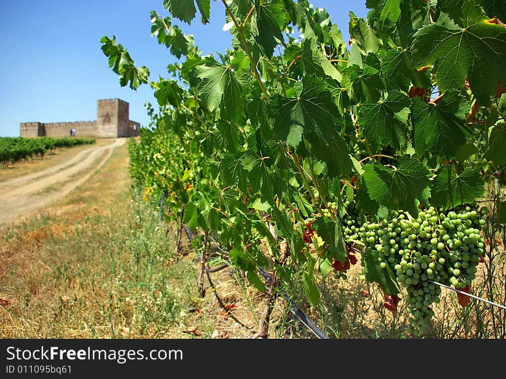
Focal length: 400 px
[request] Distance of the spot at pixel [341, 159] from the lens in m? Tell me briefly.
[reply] Depth: 0.854 meters.
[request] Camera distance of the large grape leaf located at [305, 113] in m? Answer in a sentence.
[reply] That's 0.794 meters.
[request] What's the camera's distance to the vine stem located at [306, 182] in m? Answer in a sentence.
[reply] The depth is 0.991 meters.
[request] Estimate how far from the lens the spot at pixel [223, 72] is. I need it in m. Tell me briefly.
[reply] Looks like 0.891 meters.
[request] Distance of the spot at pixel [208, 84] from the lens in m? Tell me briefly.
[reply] Somewhere near 0.889 meters.
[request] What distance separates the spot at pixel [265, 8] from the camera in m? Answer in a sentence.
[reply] The depth is 0.826 meters.
